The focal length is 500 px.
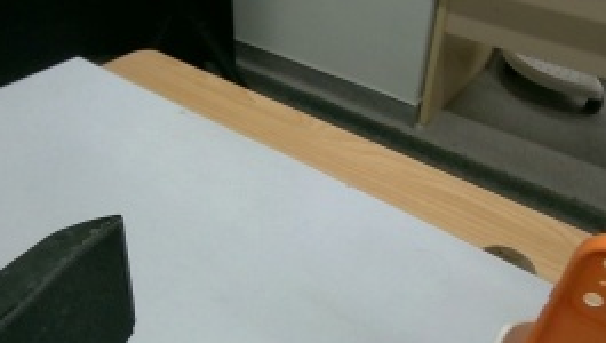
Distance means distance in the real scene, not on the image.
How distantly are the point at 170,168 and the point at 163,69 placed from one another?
23.9cm

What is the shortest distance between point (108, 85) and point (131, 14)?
84.9 cm

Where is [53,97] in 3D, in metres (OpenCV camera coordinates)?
(-0.275, -0.081, 0.567)

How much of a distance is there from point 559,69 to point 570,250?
152.3 cm

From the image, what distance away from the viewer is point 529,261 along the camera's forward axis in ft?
1.32

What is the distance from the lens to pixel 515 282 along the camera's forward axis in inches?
14.19

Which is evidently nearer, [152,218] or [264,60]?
[152,218]

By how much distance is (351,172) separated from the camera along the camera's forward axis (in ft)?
1.63

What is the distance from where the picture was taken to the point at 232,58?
1685 millimetres

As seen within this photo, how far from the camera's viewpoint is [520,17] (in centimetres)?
129.3

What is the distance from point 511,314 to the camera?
0.34 meters

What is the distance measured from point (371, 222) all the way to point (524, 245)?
137mm

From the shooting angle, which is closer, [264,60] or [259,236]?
[259,236]

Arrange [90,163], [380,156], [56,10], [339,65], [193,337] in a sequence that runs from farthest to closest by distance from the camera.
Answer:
[339,65]
[56,10]
[380,156]
[90,163]
[193,337]

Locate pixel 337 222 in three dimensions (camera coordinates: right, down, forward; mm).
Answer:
(29, 43, 410)

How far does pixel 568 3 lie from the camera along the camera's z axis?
3.958ft

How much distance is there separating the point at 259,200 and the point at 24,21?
0.94 meters

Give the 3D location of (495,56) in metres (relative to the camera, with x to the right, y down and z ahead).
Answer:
(0.790, -0.473, 2.025)

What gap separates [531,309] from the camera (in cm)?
34.1

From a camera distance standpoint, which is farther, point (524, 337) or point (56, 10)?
point (56, 10)

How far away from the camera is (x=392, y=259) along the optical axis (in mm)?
379

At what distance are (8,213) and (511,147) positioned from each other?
1.49 meters

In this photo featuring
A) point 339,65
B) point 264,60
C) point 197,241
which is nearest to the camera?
point 197,241
